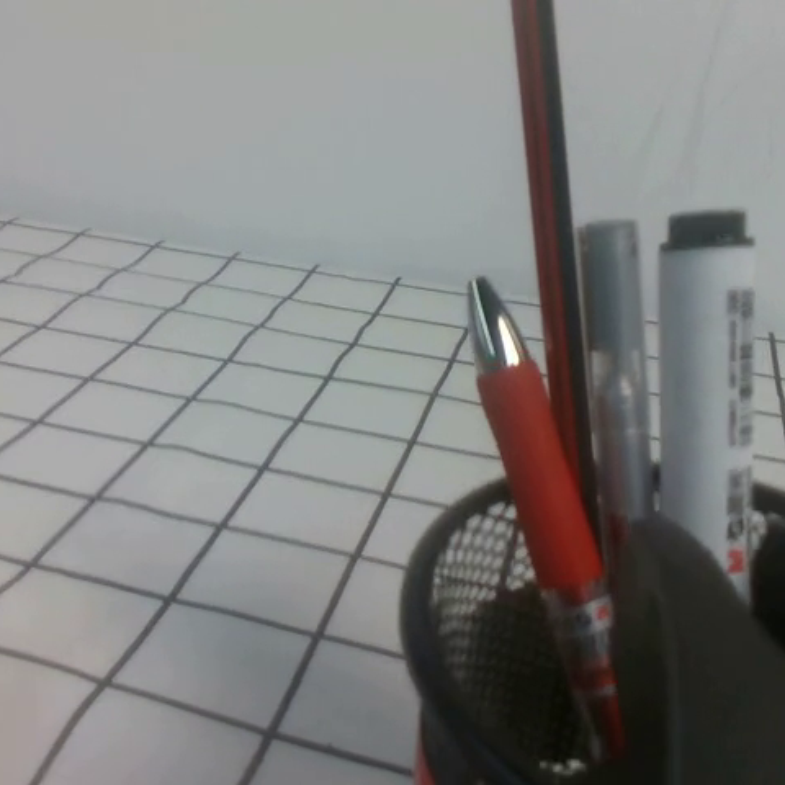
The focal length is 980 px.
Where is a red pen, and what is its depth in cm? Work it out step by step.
Pixel: (555, 524)
Opposite edges: (521, 525), (582, 506)
Size in pixels = √((582 - 521)² + (525 - 506)²) = 64 px
Real size ≈ 1.1 cm
Distance from the camera = focal length · real size / size in pixels = 980 · 1.1 / 64 = 16.8 cm
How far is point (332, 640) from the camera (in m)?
0.293
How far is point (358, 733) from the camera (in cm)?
26.1
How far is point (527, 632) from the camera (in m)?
0.179
